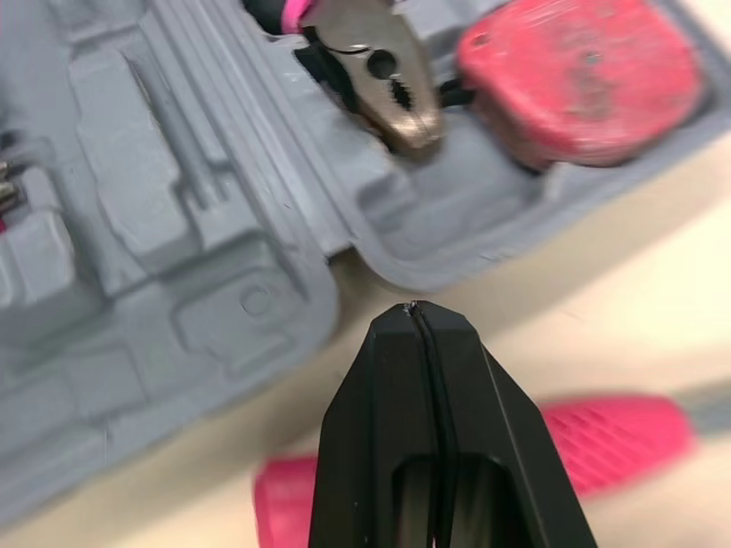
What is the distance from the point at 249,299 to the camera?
119mm

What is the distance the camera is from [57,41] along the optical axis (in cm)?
13.8

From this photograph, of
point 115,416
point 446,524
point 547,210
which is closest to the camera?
point 446,524

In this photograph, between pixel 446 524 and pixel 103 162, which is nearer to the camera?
pixel 446 524

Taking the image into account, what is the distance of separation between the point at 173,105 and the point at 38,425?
0.314ft

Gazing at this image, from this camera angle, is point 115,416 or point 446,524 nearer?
point 446,524

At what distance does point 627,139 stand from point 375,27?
8.4cm

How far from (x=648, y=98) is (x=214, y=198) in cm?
12.9

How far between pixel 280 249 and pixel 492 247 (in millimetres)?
59

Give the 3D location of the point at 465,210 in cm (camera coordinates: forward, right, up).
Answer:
(12.7, 2.8, 1.8)

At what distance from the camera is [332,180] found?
13.1cm

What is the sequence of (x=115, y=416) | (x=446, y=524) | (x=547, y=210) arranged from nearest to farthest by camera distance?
1. (x=446, y=524)
2. (x=115, y=416)
3. (x=547, y=210)

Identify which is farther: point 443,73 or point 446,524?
point 443,73

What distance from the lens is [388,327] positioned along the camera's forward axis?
0.082 metres

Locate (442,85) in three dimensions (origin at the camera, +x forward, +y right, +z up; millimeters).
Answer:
(142, 24, 60)

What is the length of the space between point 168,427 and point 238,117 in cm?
9.0

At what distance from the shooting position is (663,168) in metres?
0.132

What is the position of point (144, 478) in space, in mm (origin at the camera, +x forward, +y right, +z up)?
(114, -58, -53)

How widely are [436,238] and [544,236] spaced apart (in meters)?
0.032

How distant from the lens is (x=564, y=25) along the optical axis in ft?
0.455

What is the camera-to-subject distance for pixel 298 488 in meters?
0.105

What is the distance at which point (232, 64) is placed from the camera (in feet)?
0.465

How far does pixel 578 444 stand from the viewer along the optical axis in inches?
4.31
